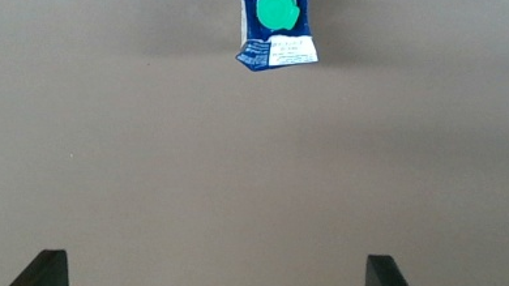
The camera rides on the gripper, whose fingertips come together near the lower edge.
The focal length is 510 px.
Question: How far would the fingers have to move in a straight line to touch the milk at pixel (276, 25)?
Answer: 26.2 cm

